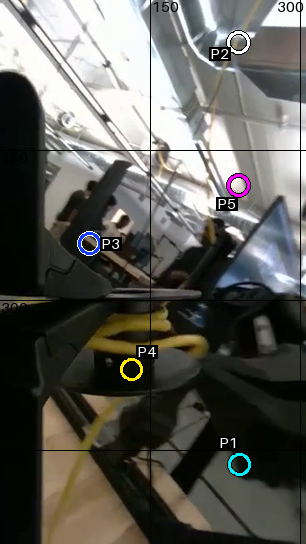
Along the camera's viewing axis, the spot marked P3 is 2.94 m out.
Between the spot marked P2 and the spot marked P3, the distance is 2.07 m.
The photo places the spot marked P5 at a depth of 4.27 m.
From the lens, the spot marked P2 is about 1.93 m away.
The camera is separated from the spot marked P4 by 0.12 m.
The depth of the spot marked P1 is 0.17 m.
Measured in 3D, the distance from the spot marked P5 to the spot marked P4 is 4.56 m.
